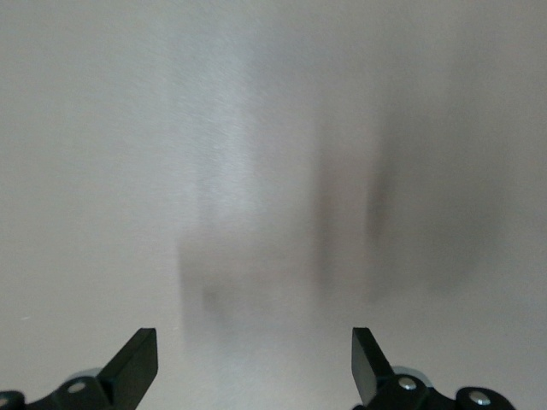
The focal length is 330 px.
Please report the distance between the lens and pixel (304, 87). 16.7 centimetres.
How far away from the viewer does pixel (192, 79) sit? 17.0 centimetres.
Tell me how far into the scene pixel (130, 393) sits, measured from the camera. 12.3 centimetres.
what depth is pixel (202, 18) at 16.4 centimetres.
